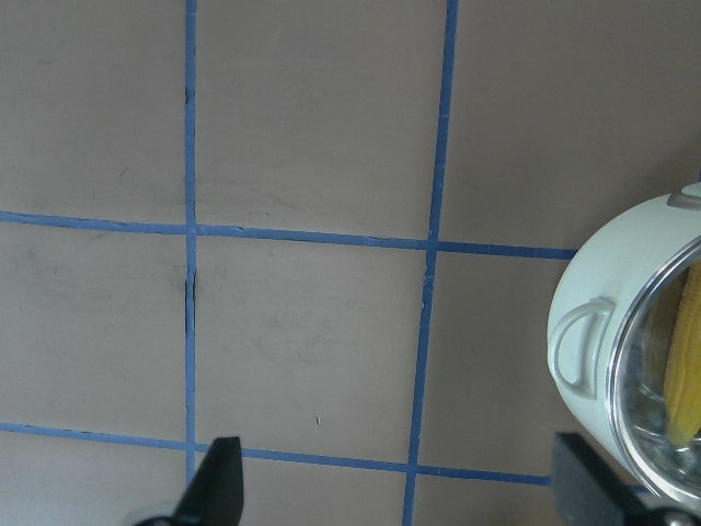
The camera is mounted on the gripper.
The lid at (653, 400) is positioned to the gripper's right.
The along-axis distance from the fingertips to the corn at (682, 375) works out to two hundred fifty-three millimetres.
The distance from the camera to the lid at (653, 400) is four hundred thirty-six millimetres.
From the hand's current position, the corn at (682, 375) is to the right.
